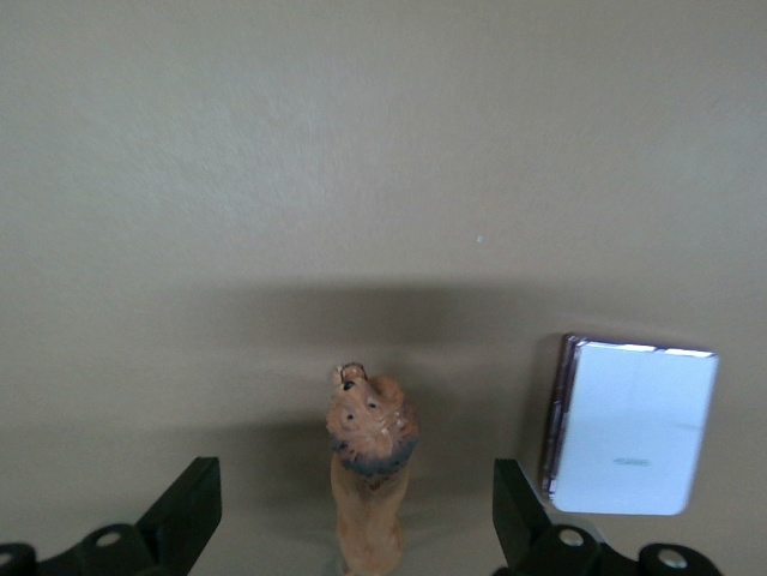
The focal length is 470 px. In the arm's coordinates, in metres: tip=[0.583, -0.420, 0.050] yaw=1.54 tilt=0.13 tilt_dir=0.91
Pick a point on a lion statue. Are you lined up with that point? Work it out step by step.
Lion statue: at (369, 474)
Where the gripper would land: (358, 469)
Gap right in the image ≈ 0.004 m
Gap up in the image ≈ -0.002 m
Image right, in the arm's axes = (cos(yaw), sin(yaw)) = (cos(1.54), sin(1.54)) = (0.031, 1.000)
Image up, in the arm's axes = (-sin(yaw), cos(yaw)) = (-1.000, 0.031)
Move = gap right × image right + gap up × image up = 0.004 × (0.031, 1.000) + (-0.002) × (-1.000, 0.031) = (0.002, 0.004) m
Target = tip + move = (0.583, -0.420) + (0.002, 0.004) = (0.585, -0.416) m
Distance to move = √(0.002² + 0.004²) = 0.004 m
Lined up (within 0.02 m)? 0.004 < 0.02, so yes
